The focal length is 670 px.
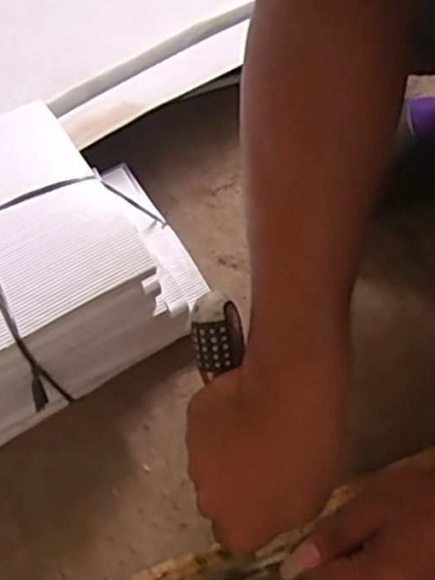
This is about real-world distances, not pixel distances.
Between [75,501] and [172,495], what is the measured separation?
7.5 cm

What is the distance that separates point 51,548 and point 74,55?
1.489 ft

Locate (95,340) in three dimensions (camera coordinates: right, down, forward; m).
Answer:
(-0.091, 0.038, 0.492)

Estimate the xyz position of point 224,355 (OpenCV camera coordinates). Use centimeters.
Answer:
(0.4, 4.0, 41.4)

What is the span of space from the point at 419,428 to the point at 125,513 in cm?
23.6

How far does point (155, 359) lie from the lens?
0.575m

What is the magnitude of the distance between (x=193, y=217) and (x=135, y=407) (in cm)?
19.8

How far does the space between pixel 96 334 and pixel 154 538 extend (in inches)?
6.22

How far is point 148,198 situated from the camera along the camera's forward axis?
64.7 cm

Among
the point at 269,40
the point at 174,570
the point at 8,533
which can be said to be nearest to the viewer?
the point at 269,40

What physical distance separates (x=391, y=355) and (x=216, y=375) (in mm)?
212

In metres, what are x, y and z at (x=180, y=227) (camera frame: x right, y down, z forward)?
(-0.037, -0.060, 0.645)

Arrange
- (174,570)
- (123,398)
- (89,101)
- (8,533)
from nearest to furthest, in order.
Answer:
(174,570)
(8,533)
(123,398)
(89,101)

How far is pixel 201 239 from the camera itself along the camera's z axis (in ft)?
2.081

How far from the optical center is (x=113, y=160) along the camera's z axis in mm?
636

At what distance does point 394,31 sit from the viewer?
36.5 centimetres

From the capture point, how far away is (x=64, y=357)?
48.6 cm

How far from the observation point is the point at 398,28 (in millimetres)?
365

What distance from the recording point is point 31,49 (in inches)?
26.28

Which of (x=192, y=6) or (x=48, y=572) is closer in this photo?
(x=48, y=572)

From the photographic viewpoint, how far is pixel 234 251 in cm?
62.3

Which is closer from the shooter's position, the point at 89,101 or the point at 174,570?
the point at 174,570
